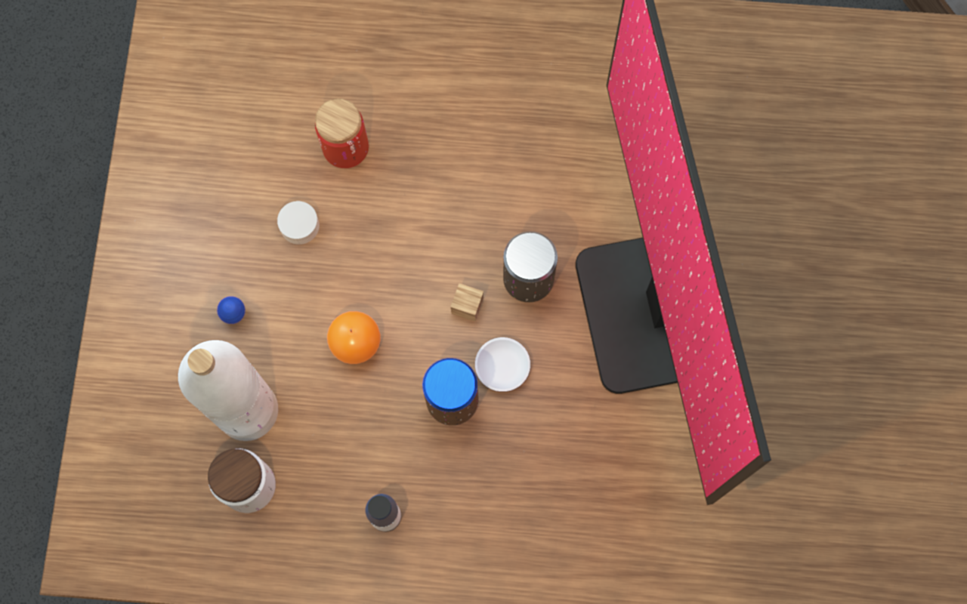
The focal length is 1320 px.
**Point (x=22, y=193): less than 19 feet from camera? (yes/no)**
yes

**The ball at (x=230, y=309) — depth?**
6.1 feet

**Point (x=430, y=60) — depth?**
6.6 feet

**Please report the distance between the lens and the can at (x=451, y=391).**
5.8 feet

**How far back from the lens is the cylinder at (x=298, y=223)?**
6.3 feet

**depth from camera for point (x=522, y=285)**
6.0 feet

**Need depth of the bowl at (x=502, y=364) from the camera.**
6.1 feet

